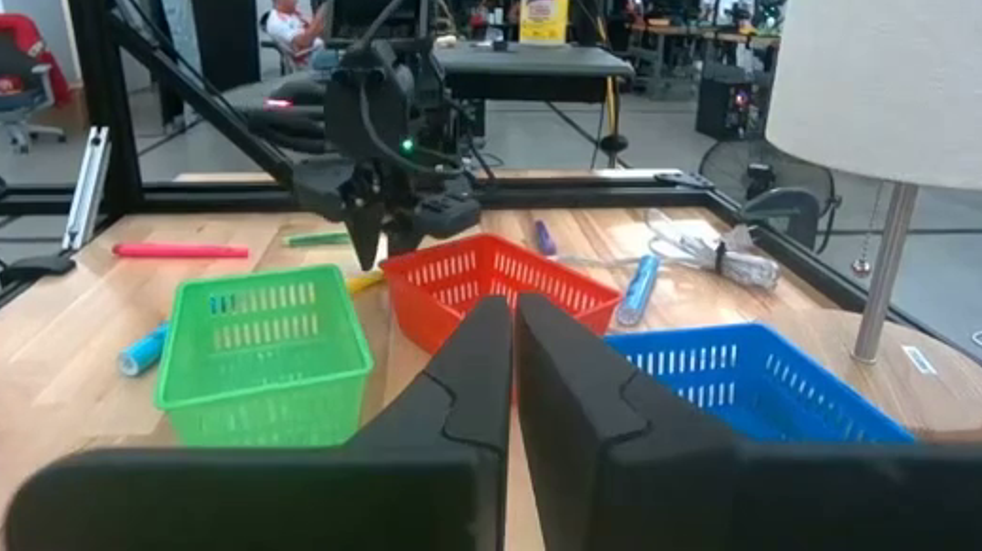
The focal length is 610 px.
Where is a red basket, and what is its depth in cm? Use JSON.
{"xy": [441, 277], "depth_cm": 50.3}
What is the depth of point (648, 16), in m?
4.939
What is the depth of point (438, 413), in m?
0.063
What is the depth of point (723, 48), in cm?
540.6
